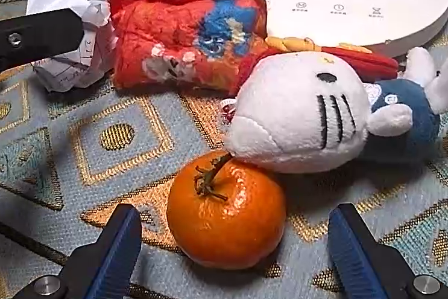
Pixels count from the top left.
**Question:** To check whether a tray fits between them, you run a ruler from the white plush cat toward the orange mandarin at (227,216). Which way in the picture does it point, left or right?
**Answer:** left

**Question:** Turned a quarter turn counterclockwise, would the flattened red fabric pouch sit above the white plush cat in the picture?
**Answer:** no

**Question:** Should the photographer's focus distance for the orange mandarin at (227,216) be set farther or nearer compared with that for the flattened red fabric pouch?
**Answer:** nearer

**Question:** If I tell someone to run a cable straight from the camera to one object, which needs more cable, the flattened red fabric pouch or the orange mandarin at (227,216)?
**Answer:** the flattened red fabric pouch

